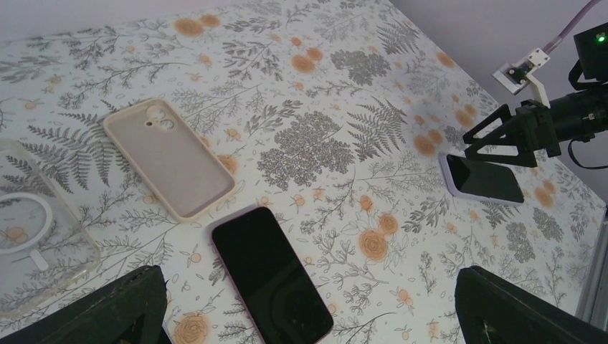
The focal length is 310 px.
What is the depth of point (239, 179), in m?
0.363
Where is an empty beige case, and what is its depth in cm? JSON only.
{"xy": [168, 158], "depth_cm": 34.3}
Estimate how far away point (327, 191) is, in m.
0.396
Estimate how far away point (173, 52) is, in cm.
42.5
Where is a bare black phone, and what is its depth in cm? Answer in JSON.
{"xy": [271, 275], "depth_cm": 31.2}
